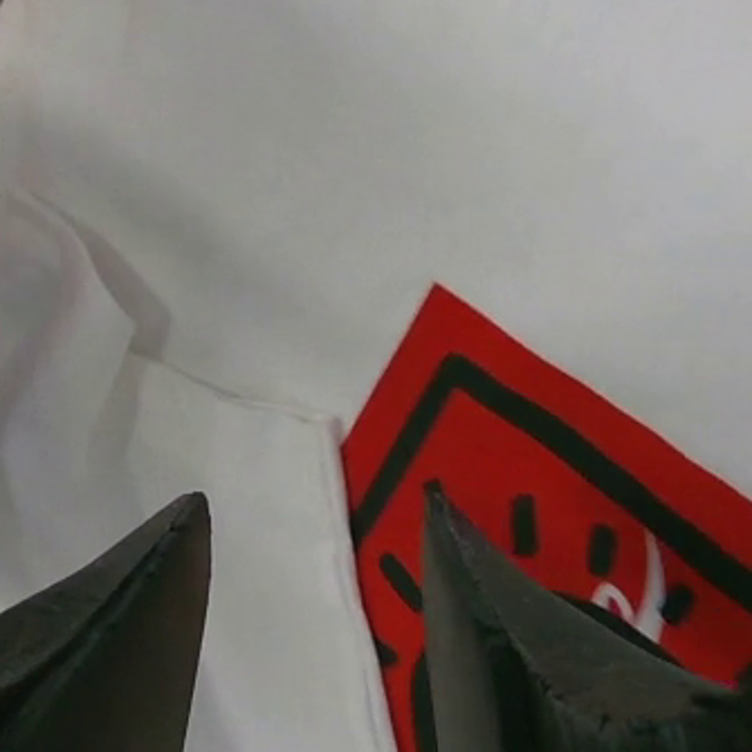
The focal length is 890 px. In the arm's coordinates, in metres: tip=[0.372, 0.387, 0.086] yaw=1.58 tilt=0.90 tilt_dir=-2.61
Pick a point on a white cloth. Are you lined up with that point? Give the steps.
White cloth: pixel (708, 124)
Spot straight below the gripper: (469, 458)
Offset right in the image ≈ 0.049 m
Offset up in the image ≈ 0.069 m
Image right, in the arm's axes = (cos(yaw), sin(yaw)) = (cos(1.58), sin(1.58)) = (-0.009, 1.000)
Image up, in the arm's axes = (-sin(yaw), cos(yaw)) = (-1.000, -0.009)
Move = offset right * image right + offset up * image up = 0.049 * (-0.009, 1.000) + 0.069 * (-1.000, -0.009) = (-0.069, 0.048) m
Target = tip + move = (0.372, 0.387) + (-0.069, 0.048) = (0.303, 0.435) m
Length of the move = sqrt((-0.069)^2 + 0.048^2) = 0.084 m
Lined up (within 0.02 m)? 0.084 >= 0.02, so no
